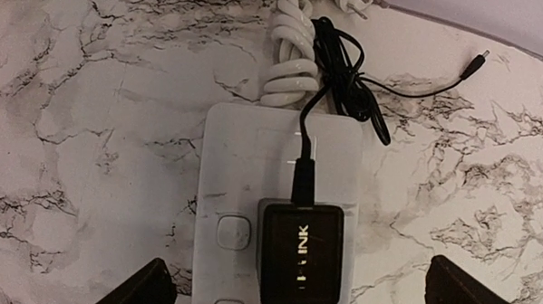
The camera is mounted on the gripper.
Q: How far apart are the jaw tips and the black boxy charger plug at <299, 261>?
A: approx. 1.0 cm
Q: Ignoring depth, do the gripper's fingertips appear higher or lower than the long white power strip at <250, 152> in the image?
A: lower
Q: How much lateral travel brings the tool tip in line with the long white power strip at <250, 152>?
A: left by 2.2 cm
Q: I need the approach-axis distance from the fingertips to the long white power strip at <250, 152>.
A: approx. 6.0 cm
